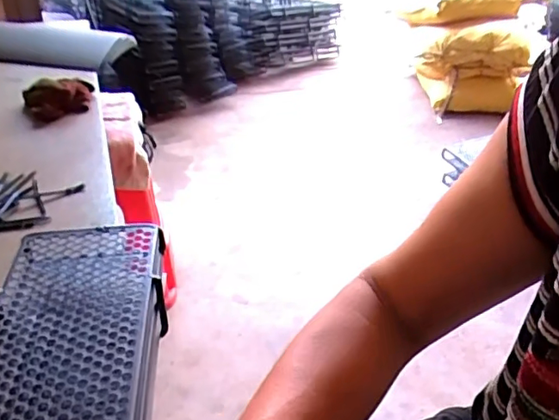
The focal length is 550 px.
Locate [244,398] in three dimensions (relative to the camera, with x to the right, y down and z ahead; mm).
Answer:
(-73, 389, 1127)

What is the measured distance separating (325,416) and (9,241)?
51.9 cm

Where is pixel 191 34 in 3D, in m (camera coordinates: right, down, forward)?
(-0.275, -0.547, 1.710)

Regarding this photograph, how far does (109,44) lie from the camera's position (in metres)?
1.146

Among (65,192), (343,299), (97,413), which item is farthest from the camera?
(65,192)

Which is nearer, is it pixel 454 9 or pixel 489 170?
pixel 489 170

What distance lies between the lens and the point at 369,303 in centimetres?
36.0

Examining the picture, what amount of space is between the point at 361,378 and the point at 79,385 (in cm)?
22.6

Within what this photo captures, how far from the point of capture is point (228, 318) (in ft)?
4.333

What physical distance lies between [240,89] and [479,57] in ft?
3.520

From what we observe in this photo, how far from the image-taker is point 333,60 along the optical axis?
2648 mm

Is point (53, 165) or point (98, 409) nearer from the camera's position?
point (98, 409)

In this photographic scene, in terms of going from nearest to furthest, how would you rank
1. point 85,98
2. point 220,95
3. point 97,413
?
point 97,413, point 85,98, point 220,95

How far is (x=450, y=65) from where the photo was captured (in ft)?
7.569

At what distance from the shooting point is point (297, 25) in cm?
236.1

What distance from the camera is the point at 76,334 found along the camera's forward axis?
47.5cm

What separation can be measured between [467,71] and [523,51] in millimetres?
279

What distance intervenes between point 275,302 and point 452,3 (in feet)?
5.245

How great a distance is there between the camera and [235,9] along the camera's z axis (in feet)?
6.267

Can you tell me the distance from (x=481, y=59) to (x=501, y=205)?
7.477 feet

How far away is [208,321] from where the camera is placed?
1311 mm

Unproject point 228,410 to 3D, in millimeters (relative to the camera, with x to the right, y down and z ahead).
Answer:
(-103, 406, 1111)

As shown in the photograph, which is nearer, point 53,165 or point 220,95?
point 53,165
